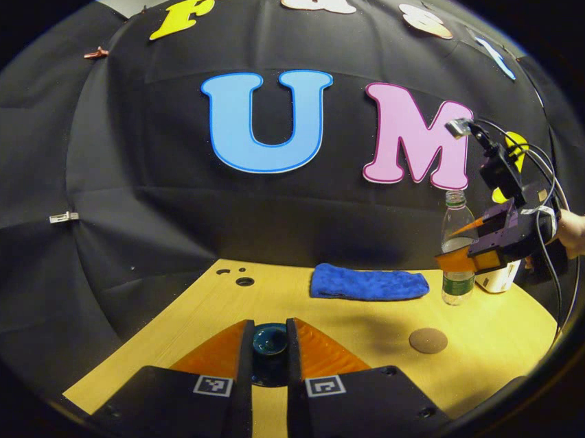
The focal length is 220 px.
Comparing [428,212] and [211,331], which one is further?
[428,212]

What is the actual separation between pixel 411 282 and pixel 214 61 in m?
0.882

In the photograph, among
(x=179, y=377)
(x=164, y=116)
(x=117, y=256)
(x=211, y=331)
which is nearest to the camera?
(x=179, y=377)

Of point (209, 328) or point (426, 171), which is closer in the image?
point (209, 328)

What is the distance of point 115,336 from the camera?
47.1cm

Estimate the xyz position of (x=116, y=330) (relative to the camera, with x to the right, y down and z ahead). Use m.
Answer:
(-0.606, 0.460, 0.481)

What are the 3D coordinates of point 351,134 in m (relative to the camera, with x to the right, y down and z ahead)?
(0.155, -0.244, 0.503)

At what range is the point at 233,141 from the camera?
0.517 metres

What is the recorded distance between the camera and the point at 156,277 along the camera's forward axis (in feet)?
2.079

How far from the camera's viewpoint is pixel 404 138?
0.486m

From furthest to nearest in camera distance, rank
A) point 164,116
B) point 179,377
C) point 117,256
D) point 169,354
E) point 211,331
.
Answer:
1. point 117,256
2. point 164,116
3. point 211,331
4. point 169,354
5. point 179,377

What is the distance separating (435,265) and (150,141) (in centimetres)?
104.3

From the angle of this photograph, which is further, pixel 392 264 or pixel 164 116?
pixel 392 264

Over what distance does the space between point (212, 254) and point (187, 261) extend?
3.95 inches

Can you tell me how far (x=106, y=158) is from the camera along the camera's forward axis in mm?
482

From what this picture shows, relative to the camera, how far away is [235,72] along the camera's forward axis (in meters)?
0.441

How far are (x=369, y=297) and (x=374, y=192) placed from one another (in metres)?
0.312

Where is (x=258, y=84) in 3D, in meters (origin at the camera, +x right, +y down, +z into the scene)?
(-0.074, -0.393, 0.455)

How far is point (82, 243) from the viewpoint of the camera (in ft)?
1.430

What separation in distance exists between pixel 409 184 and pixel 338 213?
22.4 cm

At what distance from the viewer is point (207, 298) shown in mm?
495

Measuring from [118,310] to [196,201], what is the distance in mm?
532

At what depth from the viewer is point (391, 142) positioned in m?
0.496
